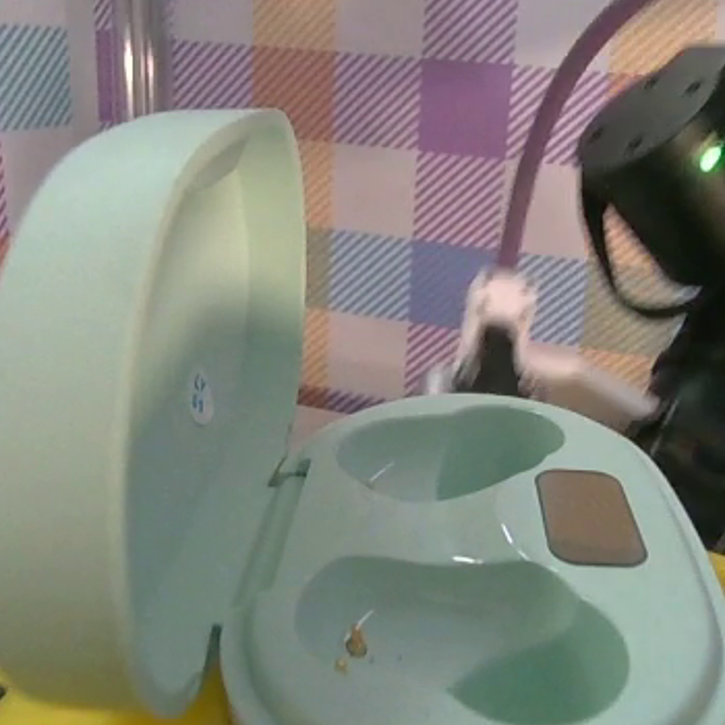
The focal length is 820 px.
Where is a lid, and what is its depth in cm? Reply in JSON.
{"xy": [187, 334], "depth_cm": 7.4}
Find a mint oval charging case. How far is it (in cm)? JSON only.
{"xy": [465, 589], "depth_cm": 6.4}
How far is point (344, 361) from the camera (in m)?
0.871
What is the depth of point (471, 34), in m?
0.755
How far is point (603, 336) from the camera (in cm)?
79.6
